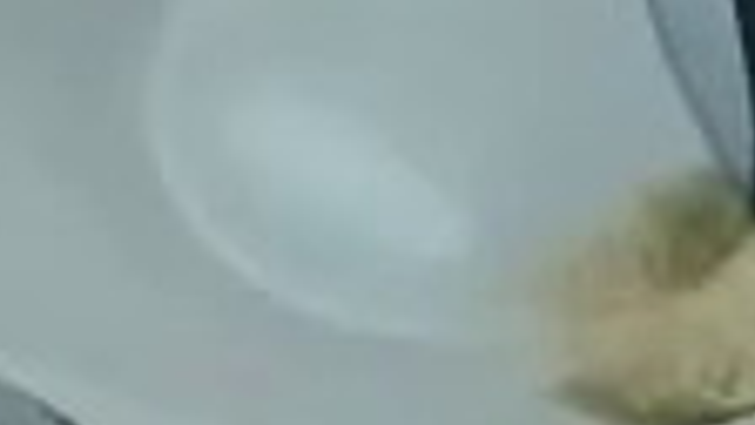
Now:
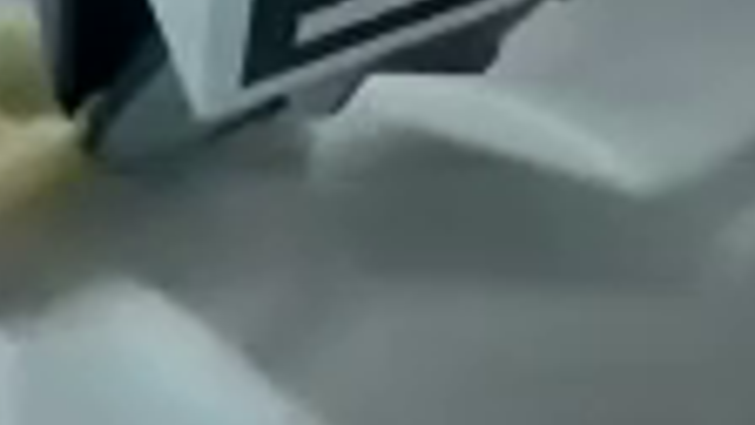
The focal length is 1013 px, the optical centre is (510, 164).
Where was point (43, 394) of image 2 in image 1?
[201, 111]
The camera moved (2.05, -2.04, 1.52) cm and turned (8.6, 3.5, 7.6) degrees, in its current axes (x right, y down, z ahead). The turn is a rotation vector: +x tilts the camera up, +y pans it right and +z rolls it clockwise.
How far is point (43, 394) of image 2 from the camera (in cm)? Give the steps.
Match in image 1: (201, 111)
Lens distortion: too large to triangulate
Estimated depth ≈ 23.1 cm
